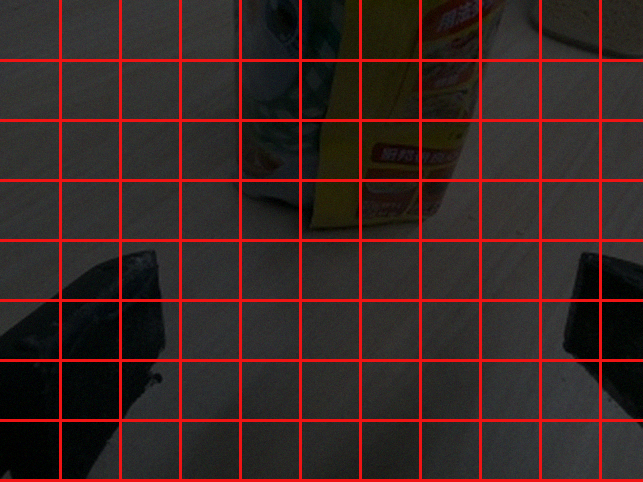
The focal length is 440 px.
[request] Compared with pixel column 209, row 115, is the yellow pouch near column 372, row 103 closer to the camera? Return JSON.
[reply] {"value": true}
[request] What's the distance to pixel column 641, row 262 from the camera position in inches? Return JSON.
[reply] {"value_in": 6.4}
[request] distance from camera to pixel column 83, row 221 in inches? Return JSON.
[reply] {"value_in": 6.1}
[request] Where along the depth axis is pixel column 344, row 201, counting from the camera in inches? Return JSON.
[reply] {"value_in": 5.7}
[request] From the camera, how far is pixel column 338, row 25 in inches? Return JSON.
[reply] {"value_in": 3.7}
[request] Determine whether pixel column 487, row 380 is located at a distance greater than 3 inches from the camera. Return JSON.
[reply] {"value": true}
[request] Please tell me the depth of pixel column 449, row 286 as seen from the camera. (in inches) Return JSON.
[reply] {"value_in": 5.9}
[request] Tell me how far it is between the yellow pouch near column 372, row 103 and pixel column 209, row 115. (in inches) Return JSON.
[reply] {"value_in": 4.0}
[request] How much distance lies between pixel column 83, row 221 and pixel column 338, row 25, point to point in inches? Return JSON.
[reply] {"value_in": 4.5}
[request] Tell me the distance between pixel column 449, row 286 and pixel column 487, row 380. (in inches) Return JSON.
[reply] {"value_in": 1.3}
